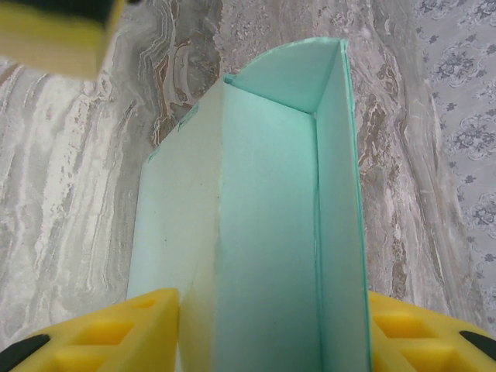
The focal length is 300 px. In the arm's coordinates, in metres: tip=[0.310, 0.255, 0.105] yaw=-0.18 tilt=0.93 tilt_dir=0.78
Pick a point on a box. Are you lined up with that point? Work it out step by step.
Box: at (250, 220)
Spot straight below the gripper: (252, 300)
Offset right in the image ≈ -0.012 m
Offset up in the image ≈ 0.022 m
Image right, in the arm's axes = (cos(yaw), sin(yaw)) = (cos(-0.18), sin(-0.18)) = (0.984, -0.179)
Image up, in the arm's axes = (-sin(yaw), cos(yaw)) = (0.179, 0.984)
Move = offset right * image right + offset up * image up = -0.012 * (0.984, -0.179) + 0.022 * (0.179, 0.984) = (-0.008, 0.024) m
Target = tip + move = (0.310, 0.255) + (-0.008, 0.024) = (0.302, 0.279) m
Length of the move = sqrt((-0.008)^2 + 0.024^2) = 0.025 m
Lined up (within 0.02 m)? 0.025 >= 0.02, so no
